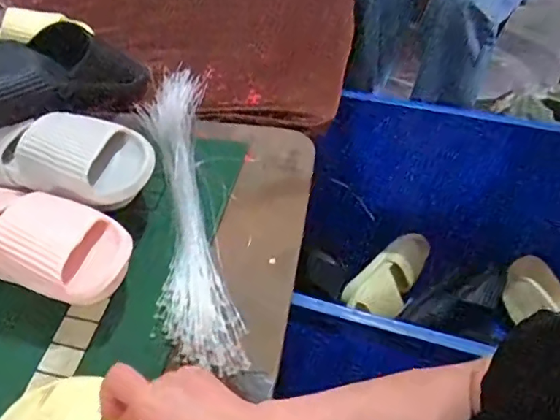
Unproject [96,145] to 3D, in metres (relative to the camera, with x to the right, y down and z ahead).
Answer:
(-0.210, -0.073, 0.585)

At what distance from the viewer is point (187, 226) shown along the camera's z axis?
600 mm

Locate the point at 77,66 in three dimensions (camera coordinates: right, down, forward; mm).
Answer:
(-273, -194, 688)

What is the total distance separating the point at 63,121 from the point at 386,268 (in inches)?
28.98

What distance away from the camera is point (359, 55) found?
939 millimetres

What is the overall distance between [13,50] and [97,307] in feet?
1.155

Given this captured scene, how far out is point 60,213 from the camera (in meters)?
0.544

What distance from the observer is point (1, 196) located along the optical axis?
0.577m

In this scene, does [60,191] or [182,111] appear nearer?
[60,191]

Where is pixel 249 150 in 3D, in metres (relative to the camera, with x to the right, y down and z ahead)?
(-0.041, -0.080, 0.693)

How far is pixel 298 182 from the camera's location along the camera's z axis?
670 mm

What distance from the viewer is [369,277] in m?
1.131

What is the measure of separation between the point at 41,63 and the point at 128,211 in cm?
23.2

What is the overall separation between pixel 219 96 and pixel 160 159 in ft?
0.570

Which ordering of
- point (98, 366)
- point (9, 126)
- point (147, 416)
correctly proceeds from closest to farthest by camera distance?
point (147, 416) < point (98, 366) < point (9, 126)

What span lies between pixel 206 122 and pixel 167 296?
27.3 cm

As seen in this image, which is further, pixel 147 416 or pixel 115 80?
pixel 115 80

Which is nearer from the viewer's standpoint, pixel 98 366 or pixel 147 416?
pixel 147 416

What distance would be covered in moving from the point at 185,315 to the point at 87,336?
10.2cm

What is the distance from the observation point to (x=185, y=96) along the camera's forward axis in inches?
29.00

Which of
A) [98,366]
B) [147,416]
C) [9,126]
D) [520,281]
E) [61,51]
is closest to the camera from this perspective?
[147,416]

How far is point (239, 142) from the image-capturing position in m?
0.697

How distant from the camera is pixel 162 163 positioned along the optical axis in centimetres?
66.5
